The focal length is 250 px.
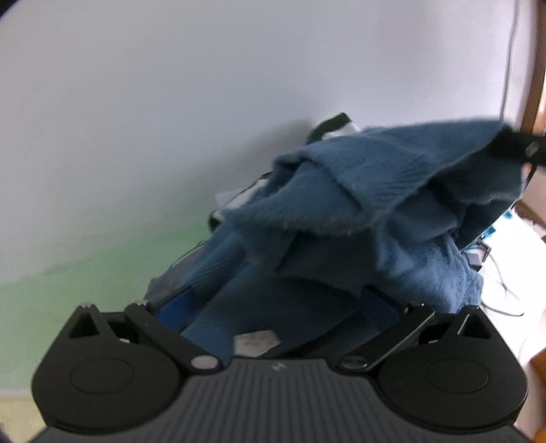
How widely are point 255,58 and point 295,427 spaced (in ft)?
1.02

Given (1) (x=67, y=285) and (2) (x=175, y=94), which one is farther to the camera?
(1) (x=67, y=285)

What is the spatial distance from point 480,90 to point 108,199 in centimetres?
71.9

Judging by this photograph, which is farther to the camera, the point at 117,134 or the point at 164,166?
the point at 164,166

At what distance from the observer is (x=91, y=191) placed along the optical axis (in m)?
0.27

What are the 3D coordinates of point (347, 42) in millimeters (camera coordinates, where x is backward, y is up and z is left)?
(-255, 240, -85)

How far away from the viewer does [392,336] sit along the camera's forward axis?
0.07 m

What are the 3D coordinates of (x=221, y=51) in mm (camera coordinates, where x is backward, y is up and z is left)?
(-224, 195, 66)

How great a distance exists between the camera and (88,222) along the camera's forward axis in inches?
11.55

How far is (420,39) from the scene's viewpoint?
0.27 meters

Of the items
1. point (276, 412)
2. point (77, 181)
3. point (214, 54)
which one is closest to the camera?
point (276, 412)

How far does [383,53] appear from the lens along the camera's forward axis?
0.28 meters

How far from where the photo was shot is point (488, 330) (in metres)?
0.06

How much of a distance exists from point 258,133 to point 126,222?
0.731ft

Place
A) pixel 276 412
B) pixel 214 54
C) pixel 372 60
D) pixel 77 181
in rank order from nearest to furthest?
pixel 276 412 → pixel 214 54 → pixel 77 181 → pixel 372 60

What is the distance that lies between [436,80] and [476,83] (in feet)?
0.49

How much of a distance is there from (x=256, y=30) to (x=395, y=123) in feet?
0.86

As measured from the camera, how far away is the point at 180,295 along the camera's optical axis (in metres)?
0.12

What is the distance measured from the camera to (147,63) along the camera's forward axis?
0.20 m

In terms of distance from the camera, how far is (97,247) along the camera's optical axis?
321 millimetres

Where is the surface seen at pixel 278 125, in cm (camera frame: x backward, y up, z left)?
(-31.0, 13.4, 0.4)

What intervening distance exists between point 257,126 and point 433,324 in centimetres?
29.2

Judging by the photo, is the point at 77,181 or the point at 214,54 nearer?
the point at 214,54
